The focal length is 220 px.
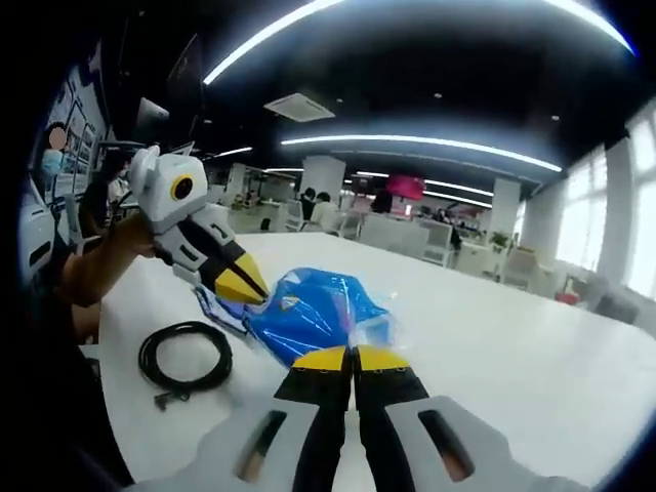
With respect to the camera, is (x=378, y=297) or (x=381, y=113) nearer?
(x=378, y=297)

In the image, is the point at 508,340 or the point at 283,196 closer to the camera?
the point at 508,340

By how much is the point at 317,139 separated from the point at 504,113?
386.9 centimetres

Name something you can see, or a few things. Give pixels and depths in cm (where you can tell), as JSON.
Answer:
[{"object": "coiled black cable", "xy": [186, 358]}, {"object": "bag", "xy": [308, 313], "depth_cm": 15.6}, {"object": "table", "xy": [513, 349], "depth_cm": 31.7}, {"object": "flat blue-and-white packet", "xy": [211, 303], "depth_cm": 31.0}]

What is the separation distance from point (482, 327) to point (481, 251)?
2.773 meters

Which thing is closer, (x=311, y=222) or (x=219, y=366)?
(x=219, y=366)

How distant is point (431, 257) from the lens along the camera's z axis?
8.317ft

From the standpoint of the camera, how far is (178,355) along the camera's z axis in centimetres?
18.5

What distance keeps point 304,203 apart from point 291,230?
0.569m

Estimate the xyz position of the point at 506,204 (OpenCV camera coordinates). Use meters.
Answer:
(4.146, -1.191, 4.582)

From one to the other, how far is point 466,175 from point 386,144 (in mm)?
2238

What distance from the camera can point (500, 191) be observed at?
4621mm

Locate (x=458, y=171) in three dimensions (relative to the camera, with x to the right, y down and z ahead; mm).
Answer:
(2781, -1989, 4824)

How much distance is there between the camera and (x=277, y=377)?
21.2 centimetres

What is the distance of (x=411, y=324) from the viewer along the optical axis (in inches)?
15.77

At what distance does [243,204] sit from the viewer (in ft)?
16.532

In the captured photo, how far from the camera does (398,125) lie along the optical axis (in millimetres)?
3453

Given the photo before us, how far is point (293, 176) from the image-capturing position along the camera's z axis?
525.1 cm
